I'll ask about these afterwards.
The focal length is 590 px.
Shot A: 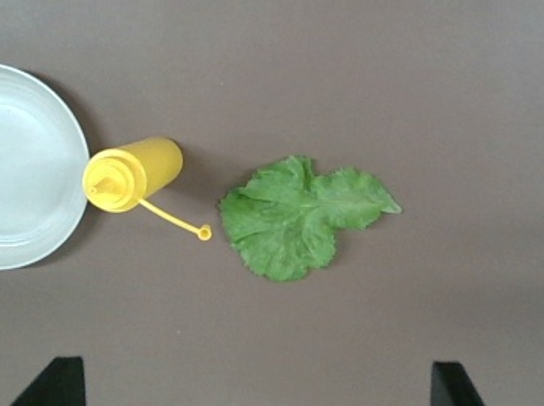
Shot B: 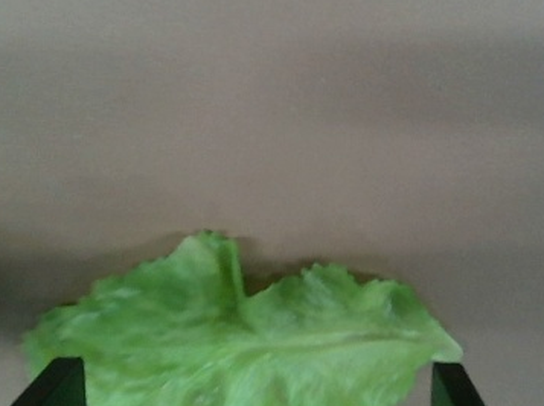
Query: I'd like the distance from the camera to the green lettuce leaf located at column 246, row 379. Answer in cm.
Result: 23.8
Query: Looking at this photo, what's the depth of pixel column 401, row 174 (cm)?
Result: 21.9
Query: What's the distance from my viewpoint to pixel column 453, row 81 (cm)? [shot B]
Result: 20.5
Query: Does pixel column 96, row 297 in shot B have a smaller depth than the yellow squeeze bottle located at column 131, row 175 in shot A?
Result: yes
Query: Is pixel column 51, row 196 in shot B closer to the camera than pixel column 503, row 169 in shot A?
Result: yes
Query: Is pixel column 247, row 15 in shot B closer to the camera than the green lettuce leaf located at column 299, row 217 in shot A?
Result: yes
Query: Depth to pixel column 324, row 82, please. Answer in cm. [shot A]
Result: 55.1
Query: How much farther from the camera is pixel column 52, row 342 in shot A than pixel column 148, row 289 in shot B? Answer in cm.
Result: 40.1
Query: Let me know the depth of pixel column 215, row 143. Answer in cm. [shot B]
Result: 21.8
